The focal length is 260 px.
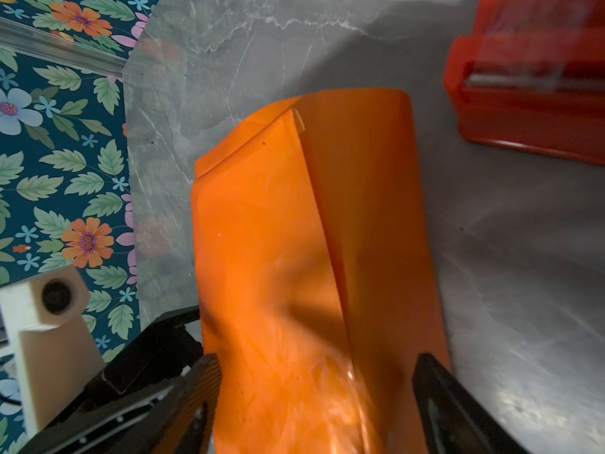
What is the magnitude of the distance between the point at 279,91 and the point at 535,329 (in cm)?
22.4

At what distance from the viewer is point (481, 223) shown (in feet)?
0.402

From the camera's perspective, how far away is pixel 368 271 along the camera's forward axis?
0.309 ft

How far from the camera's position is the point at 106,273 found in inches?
25.14

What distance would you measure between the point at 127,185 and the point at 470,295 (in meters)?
0.758

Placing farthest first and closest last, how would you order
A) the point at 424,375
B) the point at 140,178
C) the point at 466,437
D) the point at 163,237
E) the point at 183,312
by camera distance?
the point at 140,178 > the point at 163,237 > the point at 183,312 > the point at 424,375 > the point at 466,437

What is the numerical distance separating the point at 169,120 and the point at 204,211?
1.089 ft

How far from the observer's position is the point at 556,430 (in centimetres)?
10.9

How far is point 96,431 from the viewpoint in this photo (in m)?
0.127

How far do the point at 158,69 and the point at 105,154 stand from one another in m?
0.322

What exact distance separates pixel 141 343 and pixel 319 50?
0.250 metres

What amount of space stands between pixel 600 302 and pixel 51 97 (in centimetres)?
85.5

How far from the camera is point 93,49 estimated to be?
1.925 ft

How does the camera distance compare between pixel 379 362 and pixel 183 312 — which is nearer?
pixel 379 362

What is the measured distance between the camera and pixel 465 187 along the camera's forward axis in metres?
0.126

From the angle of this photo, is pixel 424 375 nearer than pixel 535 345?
Yes

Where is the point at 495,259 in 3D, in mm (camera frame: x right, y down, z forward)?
(93, 15, 120)

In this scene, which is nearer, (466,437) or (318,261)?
(466,437)

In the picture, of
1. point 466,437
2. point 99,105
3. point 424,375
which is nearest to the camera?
point 466,437

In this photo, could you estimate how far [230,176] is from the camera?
0.129 meters

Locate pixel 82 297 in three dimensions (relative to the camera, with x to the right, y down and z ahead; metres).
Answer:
(-0.150, 0.045, 0.189)

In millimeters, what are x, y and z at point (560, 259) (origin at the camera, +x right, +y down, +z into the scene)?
(108, 13, 103)

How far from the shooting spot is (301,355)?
0.336 feet
